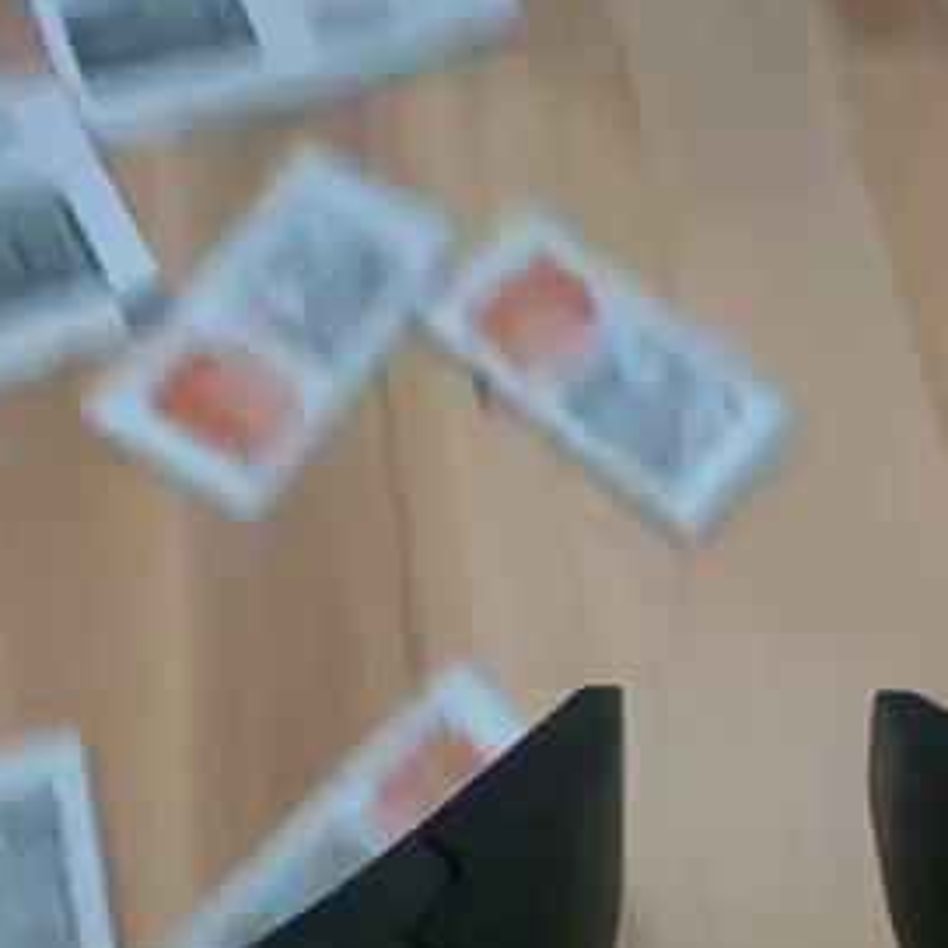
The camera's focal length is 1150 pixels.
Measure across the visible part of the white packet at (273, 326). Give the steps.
Real span ≈ 3.5 cm
Edges: (205, 272), (356, 391)
Apparent span = √((356 − 205)² + (391 − 272)²) = 192 px
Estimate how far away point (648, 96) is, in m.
0.23
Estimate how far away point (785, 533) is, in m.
0.20
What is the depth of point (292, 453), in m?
0.19
